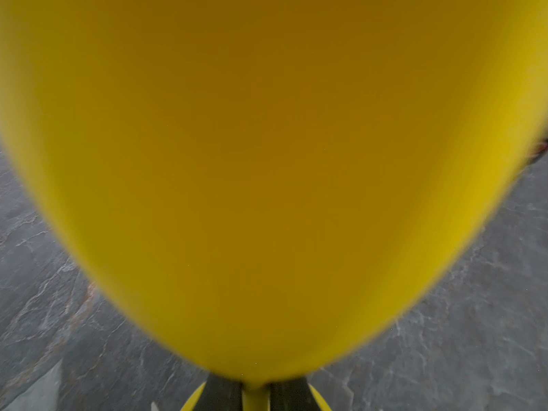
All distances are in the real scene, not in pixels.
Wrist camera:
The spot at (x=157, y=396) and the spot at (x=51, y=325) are 3 inches apart.
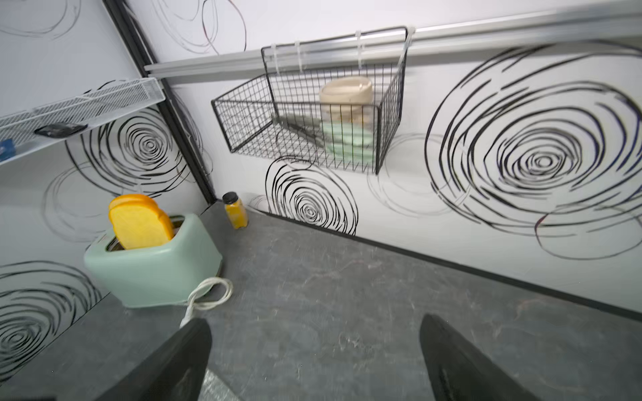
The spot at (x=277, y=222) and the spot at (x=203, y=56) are 17 inches apart.
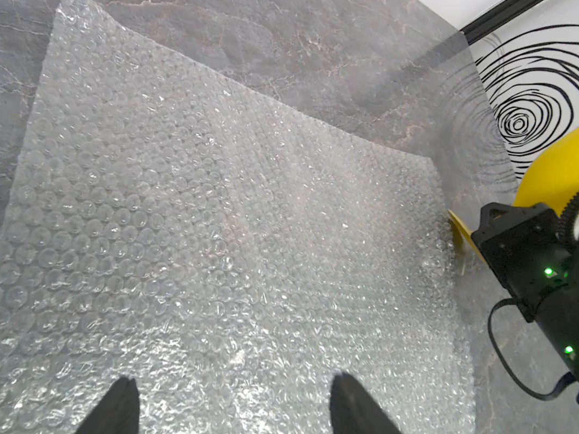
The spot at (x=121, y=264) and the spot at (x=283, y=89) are 8 inches apart.
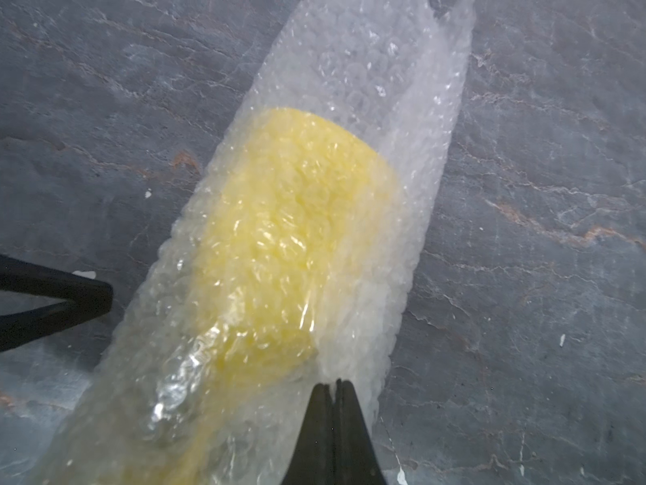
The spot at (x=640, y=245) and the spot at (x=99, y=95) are 17 inches apart.
